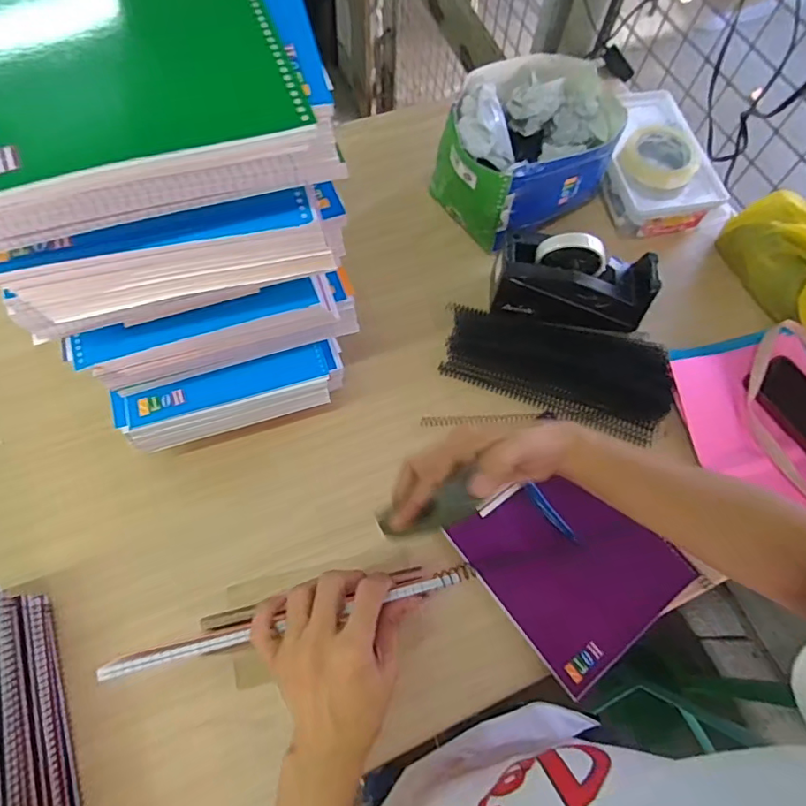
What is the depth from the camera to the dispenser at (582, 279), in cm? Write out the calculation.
Edges: (493, 265), (658, 293)
Physical span across the view ≈ 21.1 cm
Apparent span = √((658 - 493)² + (293 - 265)²) = 167 px
Focal length ≈ 520 px
Distance from the camera = focal length · physical span / apparent span = 520 · 21.1 / 167 = 65.7 cm
